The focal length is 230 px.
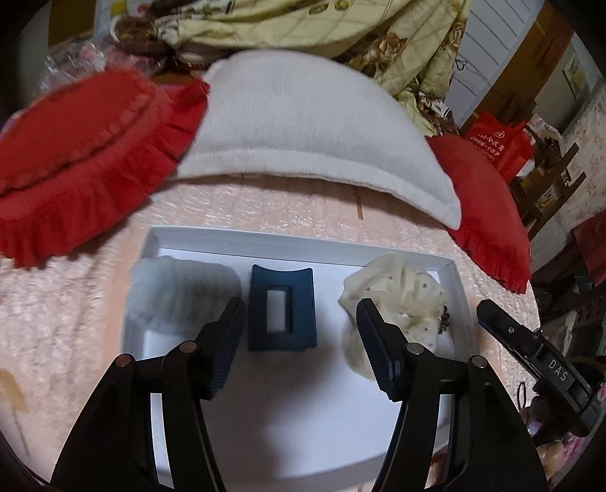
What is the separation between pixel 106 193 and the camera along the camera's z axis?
140 mm

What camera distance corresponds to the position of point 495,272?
31.7 centimetres

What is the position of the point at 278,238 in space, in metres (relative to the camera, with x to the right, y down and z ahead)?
(-0.017, -0.008, 0.193)

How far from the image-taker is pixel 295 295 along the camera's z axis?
6.76 inches

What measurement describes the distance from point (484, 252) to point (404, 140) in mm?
257

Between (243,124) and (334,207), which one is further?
(334,207)

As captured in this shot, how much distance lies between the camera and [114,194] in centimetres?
14.6

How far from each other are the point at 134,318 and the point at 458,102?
1.320 meters

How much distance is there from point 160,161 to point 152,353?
0.545ft

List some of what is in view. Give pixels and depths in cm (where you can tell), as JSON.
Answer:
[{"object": "white pillow", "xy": [303, 125], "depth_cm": 21.0}, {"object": "white tray", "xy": [303, 409], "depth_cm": 15.3}, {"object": "pale grey fluffy hair tie", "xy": [182, 293]}]

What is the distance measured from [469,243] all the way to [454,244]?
0.178ft

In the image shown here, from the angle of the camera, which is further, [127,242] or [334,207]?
[334,207]

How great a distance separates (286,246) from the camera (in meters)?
0.201

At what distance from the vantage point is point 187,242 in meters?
0.181

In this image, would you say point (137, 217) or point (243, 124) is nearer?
point (137, 217)

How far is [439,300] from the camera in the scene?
0.686 ft

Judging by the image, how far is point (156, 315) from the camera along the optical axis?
12.3cm

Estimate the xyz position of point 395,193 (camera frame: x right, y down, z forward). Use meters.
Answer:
(0.109, -0.062, 0.246)
